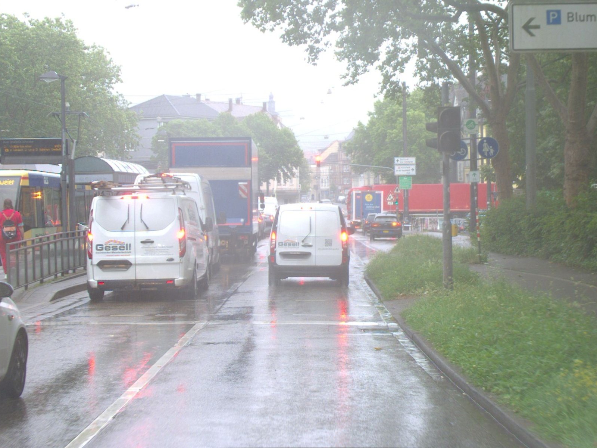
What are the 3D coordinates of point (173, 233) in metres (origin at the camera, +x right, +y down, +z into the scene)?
(-2.24, 0.18, 22.90)

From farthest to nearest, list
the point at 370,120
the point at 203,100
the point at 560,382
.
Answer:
the point at 203,100 → the point at 370,120 → the point at 560,382

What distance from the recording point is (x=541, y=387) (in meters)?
9.79

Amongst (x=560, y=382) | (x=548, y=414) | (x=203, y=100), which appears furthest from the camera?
(x=203, y=100)

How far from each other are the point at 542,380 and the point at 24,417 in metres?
4.20

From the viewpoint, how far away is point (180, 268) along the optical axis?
2288cm

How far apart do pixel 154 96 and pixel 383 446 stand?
30.8m

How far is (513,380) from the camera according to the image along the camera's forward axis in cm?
1041

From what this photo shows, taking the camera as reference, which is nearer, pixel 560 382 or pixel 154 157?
pixel 560 382

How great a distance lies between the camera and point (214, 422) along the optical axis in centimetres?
3899

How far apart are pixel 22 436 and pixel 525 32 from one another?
10.2 m

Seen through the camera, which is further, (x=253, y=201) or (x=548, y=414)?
(x=253, y=201)

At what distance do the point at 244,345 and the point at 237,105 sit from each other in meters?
7.32

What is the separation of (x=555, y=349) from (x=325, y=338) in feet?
52.2

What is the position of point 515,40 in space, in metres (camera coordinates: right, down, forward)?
(2.96, -2.48, 17.38)

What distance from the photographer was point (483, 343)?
12359 mm

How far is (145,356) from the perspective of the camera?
2275 cm

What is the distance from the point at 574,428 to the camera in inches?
336

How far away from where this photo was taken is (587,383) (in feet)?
32.2

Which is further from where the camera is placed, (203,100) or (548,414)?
(203,100)

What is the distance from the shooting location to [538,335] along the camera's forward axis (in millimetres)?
12579

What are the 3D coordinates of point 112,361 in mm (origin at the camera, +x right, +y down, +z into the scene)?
(-3305, 2417, 22733)

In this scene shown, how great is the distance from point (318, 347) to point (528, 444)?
1790 centimetres
